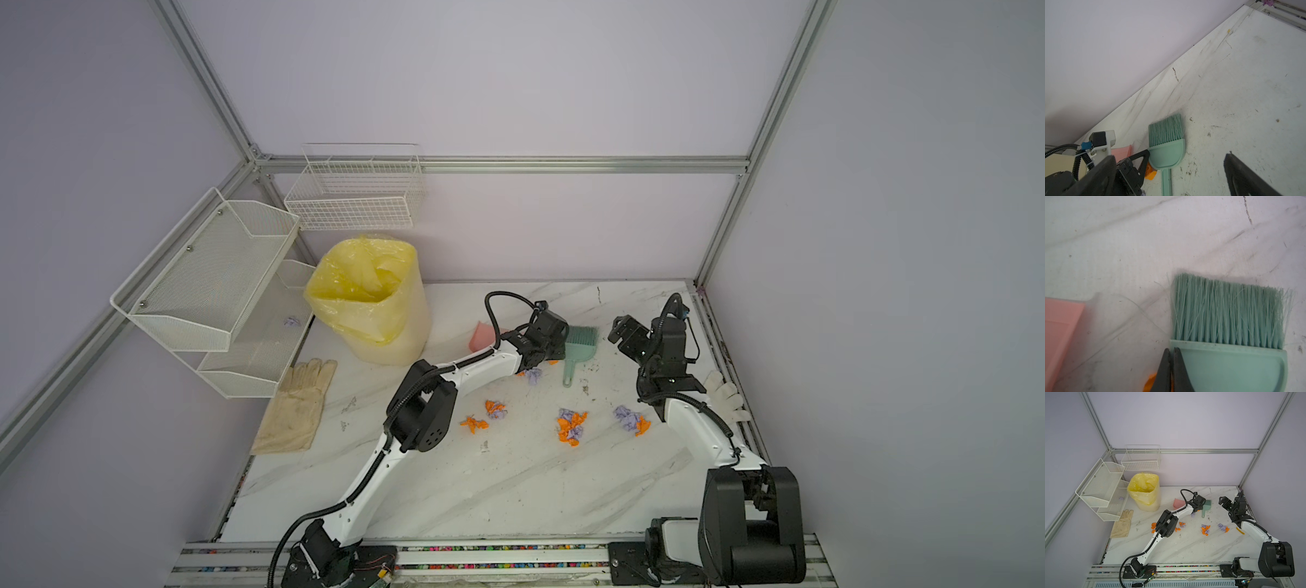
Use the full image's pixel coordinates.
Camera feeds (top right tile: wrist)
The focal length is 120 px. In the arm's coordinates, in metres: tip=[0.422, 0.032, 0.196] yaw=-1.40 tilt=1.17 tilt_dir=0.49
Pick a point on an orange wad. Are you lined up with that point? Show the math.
Orange wad: pixel (1151, 174)
Going straight down, the gripper lands at: (1225, 169)
Gap right in the picture ≈ -0.174 m
Gap up in the picture ≈ -0.001 m
Picture right, in the arm's axes = (cos(yaw), sin(yaw)) = (cos(-1.40), sin(-1.40)) = (0.170, -0.985)
Picture up, in the arm's axes = (-sin(yaw), cos(yaw)) = (0.985, 0.170)
Move = gap right × picture right + gap up × picture up = -0.174 × (0.170, -0.985) + (-0.001) × (0.985, 0.170) = (-0.031, 0.171) m
Target = tip + move = (0.422, 0.032) + (-0.031, 0.171) = (0.391, 0.203) m
Length of the move = √((-0.031)² + 0.171²) = 0.174 m
Lined up (within 0.02 m)? 0.174 ≥ 0.02, so no
